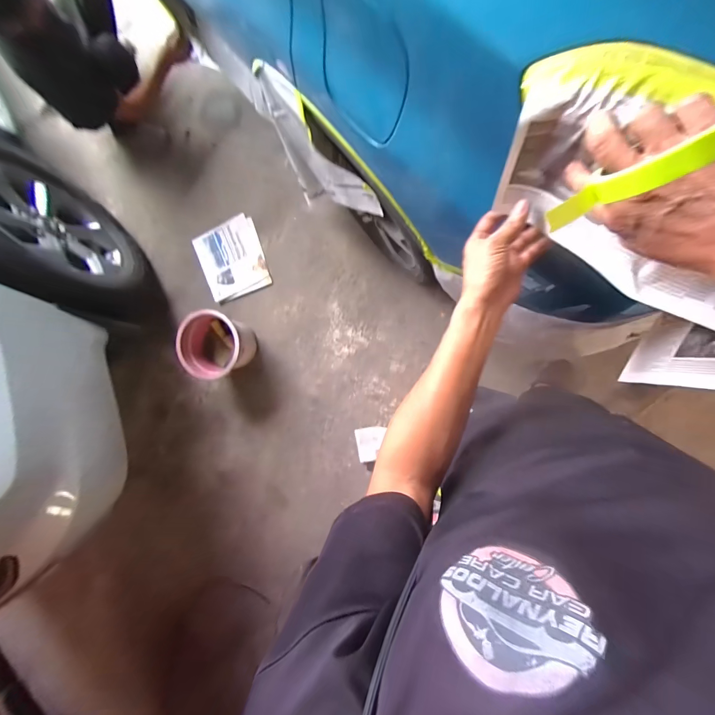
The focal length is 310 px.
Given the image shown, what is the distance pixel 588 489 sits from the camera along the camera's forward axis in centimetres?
24.9

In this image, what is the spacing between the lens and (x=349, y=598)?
0.749 feet

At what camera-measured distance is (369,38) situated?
0.406 meters

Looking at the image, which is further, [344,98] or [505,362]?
[505,362]

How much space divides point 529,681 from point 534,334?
0.613 meters

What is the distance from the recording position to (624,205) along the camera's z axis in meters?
0.256

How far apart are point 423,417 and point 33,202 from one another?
1.415m

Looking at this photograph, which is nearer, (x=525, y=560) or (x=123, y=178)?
(x=525, y=560)

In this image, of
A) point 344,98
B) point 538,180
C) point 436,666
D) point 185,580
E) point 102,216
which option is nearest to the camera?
point 436,666

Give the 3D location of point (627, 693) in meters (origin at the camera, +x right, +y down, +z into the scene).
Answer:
(0.117, 0.146, 0.136)

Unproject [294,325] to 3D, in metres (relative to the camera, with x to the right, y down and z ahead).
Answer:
(-0.278, -0.142, 1.382)

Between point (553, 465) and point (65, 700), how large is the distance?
2.171 m

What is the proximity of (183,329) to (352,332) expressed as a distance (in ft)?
2.184

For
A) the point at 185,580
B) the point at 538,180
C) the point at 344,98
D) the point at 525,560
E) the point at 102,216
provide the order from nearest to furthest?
the point at 525,560 → the point at 538,180 → the point at 344,98 → the point at 102,216 → the point at 185,580

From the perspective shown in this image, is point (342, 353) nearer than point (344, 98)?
No

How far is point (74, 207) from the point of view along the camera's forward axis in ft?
3.964

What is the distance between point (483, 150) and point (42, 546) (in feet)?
4.084

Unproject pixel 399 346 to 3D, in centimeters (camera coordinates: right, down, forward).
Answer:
(17.9, -4.7, 133.5)

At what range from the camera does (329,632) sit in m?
0.204

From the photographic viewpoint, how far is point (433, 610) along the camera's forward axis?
19.0 centimetres

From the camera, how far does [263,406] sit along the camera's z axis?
4.602 ft

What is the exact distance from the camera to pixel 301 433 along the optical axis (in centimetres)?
137.4

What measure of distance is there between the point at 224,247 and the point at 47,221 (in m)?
0.560
